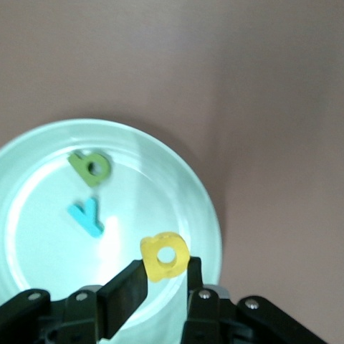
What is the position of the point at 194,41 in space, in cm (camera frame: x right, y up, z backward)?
(1.8, 10.5, -22.2)

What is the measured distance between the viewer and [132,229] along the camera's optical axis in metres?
0.227

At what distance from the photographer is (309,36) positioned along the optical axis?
0.714 ft

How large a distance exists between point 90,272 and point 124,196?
7.1 centimetres

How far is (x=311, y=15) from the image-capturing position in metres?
0.217

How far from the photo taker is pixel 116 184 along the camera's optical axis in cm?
22.5

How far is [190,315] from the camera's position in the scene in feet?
0.341

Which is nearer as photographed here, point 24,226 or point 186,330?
point 186,330

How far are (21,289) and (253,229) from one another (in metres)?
0.197

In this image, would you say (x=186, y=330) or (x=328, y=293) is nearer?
(x=186, y=330)

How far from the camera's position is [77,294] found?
0.364 ft

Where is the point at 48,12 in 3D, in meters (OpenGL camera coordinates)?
(-0.099, 0.128, -0.226)

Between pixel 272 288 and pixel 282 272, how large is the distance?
16mm

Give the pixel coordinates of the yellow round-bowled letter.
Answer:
(164, 259)

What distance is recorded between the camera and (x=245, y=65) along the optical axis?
0.726ft

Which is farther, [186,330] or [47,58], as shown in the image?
[47,58]

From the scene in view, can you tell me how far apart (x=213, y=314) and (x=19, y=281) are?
193 mm

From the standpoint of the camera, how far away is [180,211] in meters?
0.223
